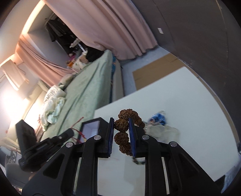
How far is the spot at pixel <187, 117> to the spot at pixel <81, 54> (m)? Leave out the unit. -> 2.378
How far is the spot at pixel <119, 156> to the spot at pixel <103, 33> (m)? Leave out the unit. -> 1.629
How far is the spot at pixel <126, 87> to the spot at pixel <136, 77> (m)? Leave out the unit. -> 0.208
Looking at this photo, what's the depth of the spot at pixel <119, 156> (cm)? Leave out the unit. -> 22.3
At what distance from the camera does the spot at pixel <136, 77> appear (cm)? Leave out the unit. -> 125.0
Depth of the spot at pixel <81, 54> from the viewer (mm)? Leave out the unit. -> 1968
